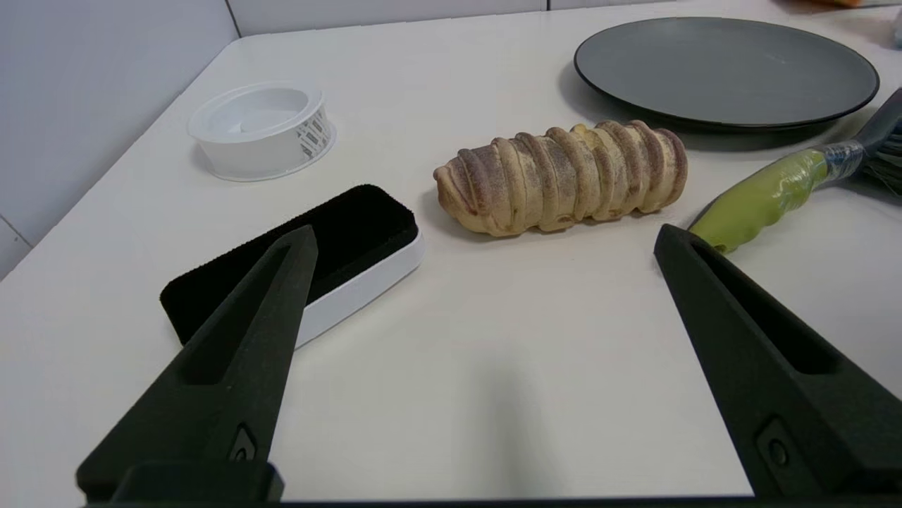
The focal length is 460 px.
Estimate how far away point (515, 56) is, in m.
0.477
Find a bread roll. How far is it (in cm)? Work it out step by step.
Pixel: (564, 177)
Edges: (438, 198), (686, 157)
Apparent span = √((686 − 438)² + (198 − 157)²) = 251 px
Physical span ≈ 14.3 cm
Depth = focal length × physical span / apparent span = 460 × 14.3 / 251 = 26.2 cm
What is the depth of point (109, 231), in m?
0.304
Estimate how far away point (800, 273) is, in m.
0.232
